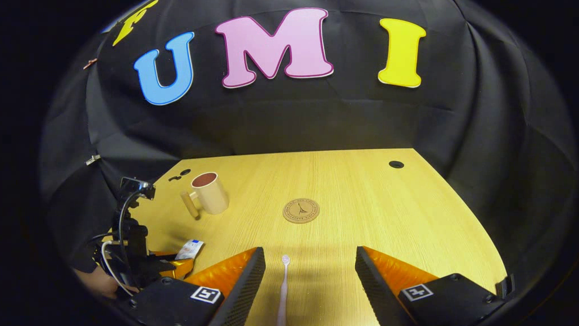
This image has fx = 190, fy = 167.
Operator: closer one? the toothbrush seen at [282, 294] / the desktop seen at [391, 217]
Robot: toothbrush
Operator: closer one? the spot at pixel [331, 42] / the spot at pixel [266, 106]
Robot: spot at pixel [331, 42]
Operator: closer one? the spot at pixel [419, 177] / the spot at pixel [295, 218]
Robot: spot at pixel [295, 218]
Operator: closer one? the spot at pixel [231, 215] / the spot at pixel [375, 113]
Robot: spot at pixel [231, 215]
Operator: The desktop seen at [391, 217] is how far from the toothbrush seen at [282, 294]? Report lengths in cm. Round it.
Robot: 30
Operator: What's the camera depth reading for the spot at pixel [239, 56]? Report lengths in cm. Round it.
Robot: 49
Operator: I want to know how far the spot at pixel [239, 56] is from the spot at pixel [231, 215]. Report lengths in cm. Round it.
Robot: 55
